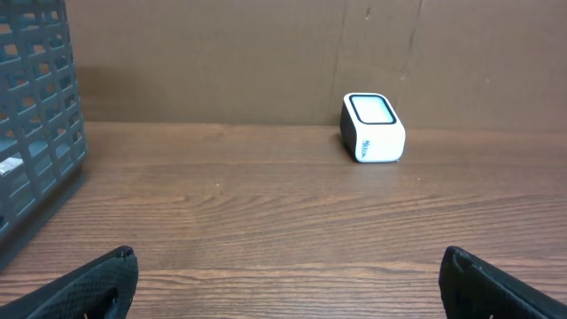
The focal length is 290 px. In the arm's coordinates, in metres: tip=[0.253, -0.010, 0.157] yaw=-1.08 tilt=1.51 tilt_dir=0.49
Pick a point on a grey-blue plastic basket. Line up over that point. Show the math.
Grey-blue plastic basket: at (42, 131)
Spot straight below the gripper: below the image
Gap right in the image ≈ -0.250 m
Gap up in the image ≈ 0.209 m
Image right, in the arm's axes = (cos(yaw), sin(yaw)) = (cos(-1.08), sin(-1.08)) = (0.471, -0.882)
Image up, in the arm's axes = (-sin(yaw), cos(yaw)) = (0.882, 0.471)
Move = gap right × image right + gap up × image up = -0.250 × (0.471, -0.882) + 0.209 × (0.882, 0.471) = (0.067, 0.319) m
Goal = tip + move = (0.253, -0.010) + (0.067, 0.319) = (0.320, 0.309) m
Length of the move = √(0.067² + 0.319²) = 0.326 m
Already lined up (within 0.02 m)? 0.326 ≥ 0.02, so no
